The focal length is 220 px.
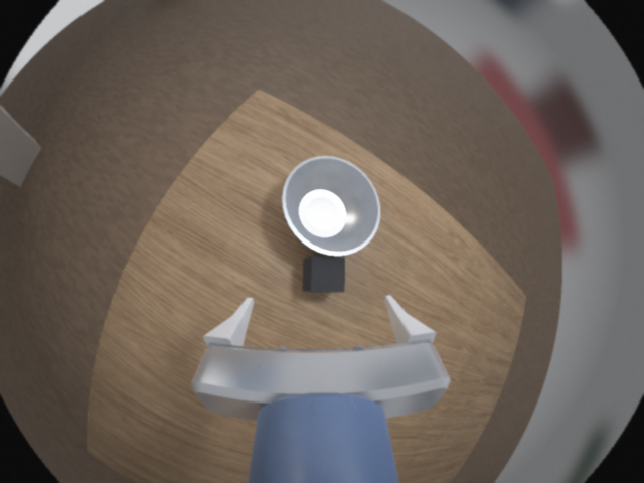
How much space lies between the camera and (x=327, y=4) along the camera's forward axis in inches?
56.57

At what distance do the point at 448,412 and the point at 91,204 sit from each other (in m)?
1.433

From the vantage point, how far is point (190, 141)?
816 millimetres

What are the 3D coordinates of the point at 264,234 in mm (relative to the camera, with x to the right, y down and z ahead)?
(-66, -7, 245)

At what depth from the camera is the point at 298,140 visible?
28.0 cm

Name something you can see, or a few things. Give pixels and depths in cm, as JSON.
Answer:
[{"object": "bowl", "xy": [331, 205], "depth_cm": 27.4}, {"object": "cube", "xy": [324, 274], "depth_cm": 22.1}]

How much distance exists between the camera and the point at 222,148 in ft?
0.805

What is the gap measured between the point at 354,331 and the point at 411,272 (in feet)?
0.390

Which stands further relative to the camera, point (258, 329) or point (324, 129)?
point (324, 129)

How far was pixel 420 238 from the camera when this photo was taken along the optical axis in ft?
1.039

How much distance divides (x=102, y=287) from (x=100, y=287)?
13 mm

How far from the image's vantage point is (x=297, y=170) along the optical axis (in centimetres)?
22.6

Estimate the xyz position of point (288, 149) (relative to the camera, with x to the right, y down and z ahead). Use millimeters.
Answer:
(-45, -122, 273)

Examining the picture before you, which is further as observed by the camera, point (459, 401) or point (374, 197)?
point (459, 401)

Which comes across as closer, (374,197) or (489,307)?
(374,197)

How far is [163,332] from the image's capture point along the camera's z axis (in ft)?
0.617

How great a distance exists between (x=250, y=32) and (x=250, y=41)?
0.156 meters

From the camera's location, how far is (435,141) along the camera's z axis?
1.338m
